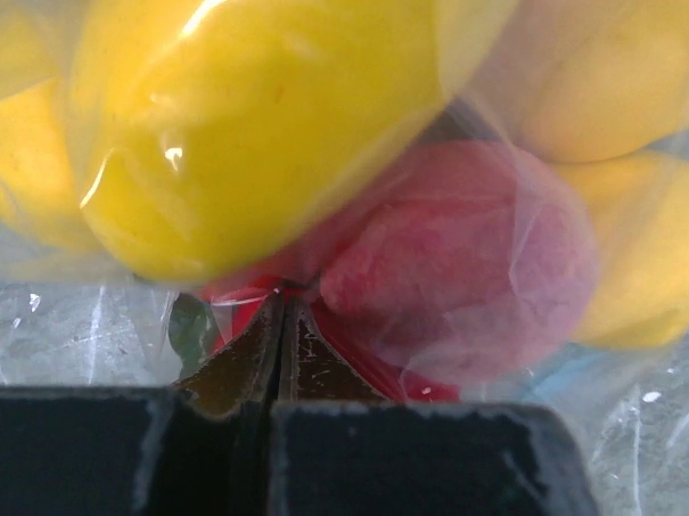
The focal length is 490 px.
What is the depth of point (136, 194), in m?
0.086
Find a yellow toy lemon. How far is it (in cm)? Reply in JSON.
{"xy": [663, 219], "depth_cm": 14.4}
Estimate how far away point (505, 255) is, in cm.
11.9
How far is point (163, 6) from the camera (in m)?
0.077
